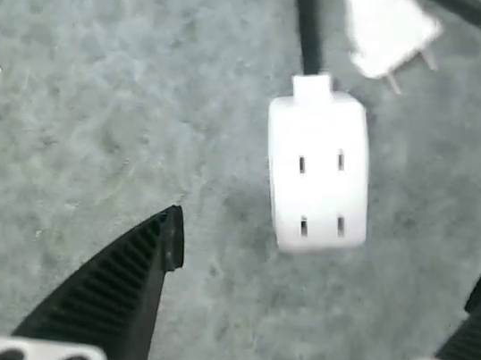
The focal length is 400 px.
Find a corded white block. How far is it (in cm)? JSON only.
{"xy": [317, 126], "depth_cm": 13.4}
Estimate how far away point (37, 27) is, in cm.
13.0
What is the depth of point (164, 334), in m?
0.189
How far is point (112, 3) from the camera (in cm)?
12.6
